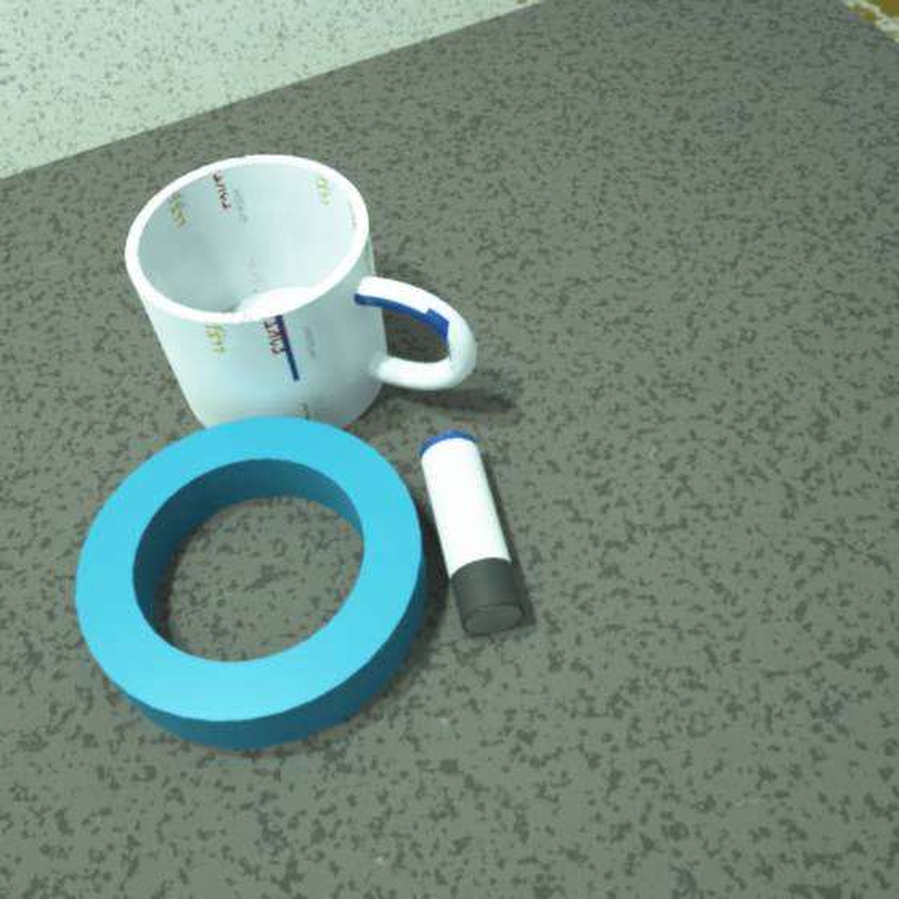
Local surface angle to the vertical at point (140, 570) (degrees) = 1
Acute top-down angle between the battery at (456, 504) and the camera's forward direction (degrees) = 7
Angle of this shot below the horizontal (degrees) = 54
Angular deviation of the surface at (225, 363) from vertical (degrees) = 1
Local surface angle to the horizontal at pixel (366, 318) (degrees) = 89
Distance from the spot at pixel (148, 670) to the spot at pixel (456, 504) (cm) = 11.1
